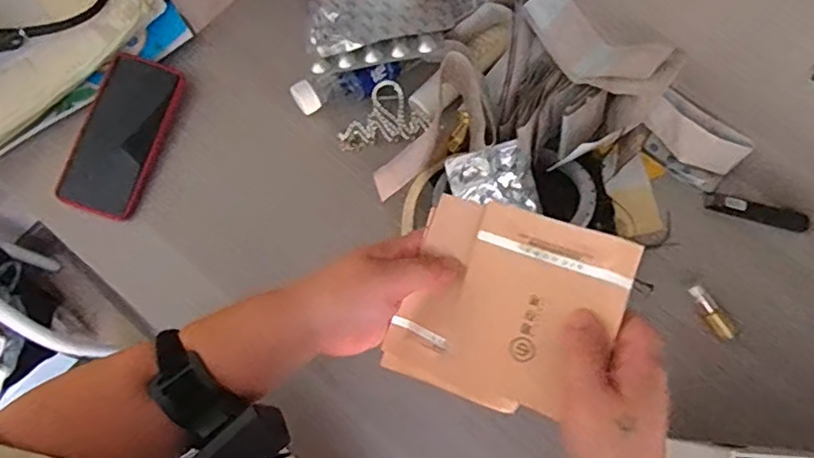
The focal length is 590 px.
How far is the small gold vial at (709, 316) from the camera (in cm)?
56.1
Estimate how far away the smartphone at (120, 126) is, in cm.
58.9
